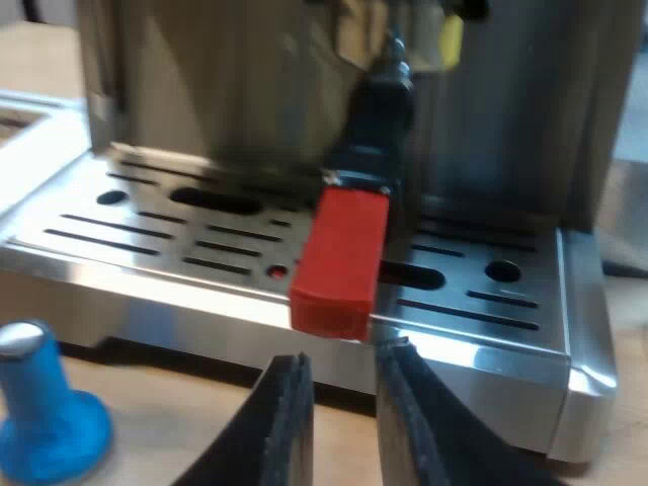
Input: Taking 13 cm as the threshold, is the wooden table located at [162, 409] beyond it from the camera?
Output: yes
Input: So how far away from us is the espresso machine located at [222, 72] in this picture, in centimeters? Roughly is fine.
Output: approx. 36 cm
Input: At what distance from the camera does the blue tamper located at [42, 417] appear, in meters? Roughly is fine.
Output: approx. 0.26 m
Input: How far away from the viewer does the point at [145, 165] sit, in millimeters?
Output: approx. 388 mm
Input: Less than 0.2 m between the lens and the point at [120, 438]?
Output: no
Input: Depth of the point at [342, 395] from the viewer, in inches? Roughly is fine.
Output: approx. 13 in
